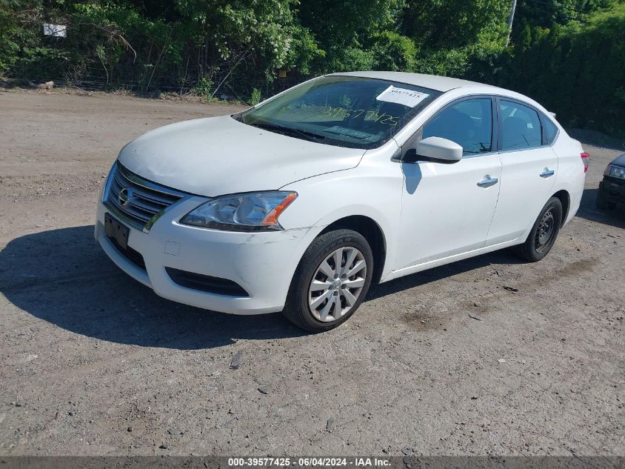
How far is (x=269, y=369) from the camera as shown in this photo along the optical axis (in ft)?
13.0

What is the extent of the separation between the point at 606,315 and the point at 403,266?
209 cm

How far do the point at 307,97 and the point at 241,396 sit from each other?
3004mm

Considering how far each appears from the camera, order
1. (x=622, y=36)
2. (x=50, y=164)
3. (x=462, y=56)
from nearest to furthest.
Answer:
(x=50, y=164) < (x=622, y=36) < (x=462, y=56)

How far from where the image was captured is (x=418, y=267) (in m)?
5.08

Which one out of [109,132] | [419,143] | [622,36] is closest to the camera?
[419,143]

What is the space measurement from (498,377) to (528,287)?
2.02 meters

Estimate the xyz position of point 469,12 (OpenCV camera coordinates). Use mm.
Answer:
(7108, -10048, 28261)

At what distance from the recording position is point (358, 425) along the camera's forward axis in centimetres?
353

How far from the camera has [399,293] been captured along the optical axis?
5441mm

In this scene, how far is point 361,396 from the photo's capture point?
3816mm

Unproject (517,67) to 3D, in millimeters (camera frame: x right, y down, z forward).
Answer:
(7923, -6453, 24011)

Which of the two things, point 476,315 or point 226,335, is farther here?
point 476,315

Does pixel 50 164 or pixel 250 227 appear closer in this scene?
pixel 250 227

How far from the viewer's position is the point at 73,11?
55.1 ft

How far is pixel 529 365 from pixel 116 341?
2.88 metres

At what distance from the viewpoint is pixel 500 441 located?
11.7 ft

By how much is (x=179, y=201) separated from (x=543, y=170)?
3794 millimetres

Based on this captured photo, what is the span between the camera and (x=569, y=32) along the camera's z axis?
77.7ft

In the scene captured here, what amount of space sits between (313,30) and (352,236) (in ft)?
64.6

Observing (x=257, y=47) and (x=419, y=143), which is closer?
(x=419, y=143)

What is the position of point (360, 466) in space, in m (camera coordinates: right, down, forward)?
(0.25, 1.19, 3.21)

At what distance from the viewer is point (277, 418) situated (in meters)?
3.50
